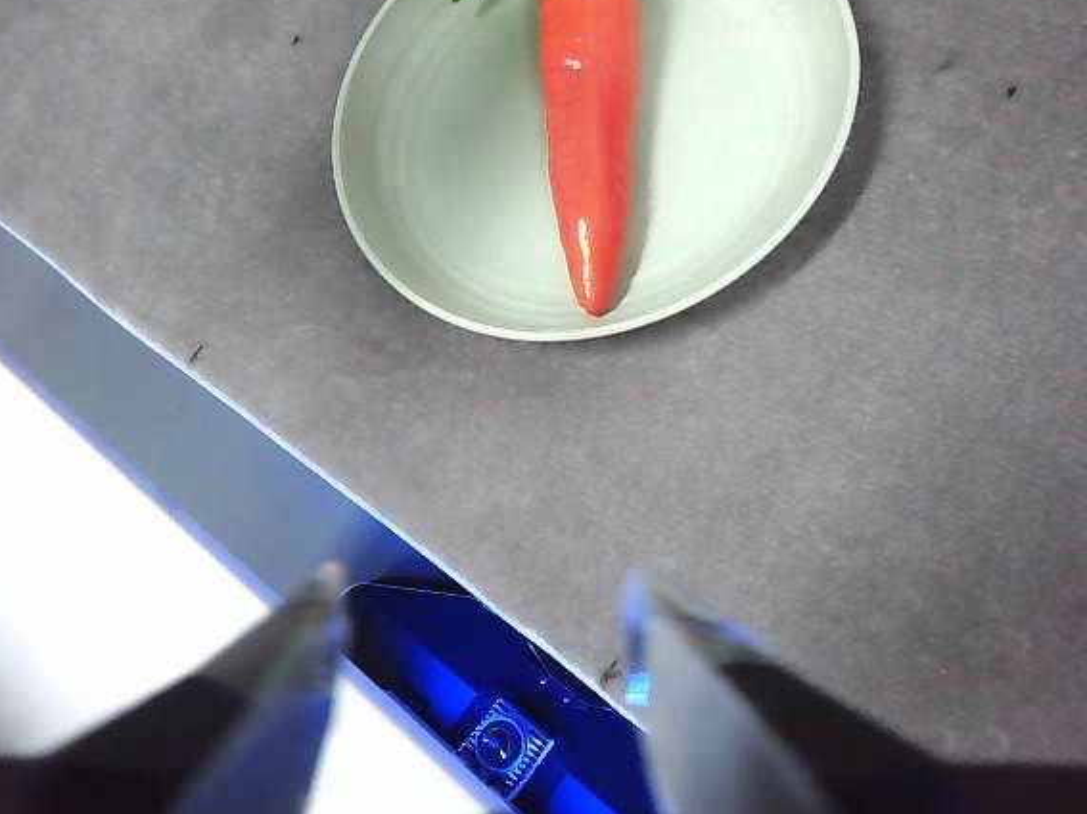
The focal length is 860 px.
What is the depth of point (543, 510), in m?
0.308
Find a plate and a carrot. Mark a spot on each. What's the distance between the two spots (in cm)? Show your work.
Plate: pixel (748, 52), depth ≈ 33.2 cm
Carrot: pixel (591, 10), depth ≈ 31.5 cm
Offset across the image ≈ 6.2 cm
Depth offset = 33.2 - 31.5 = 1.7 cm
Distance = sqrt(offset across the image^2 + depth offset^2) = sqrt(6.2^2 + 1.7^2) = 6.4 cm
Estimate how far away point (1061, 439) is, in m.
0.268
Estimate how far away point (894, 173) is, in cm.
30.7
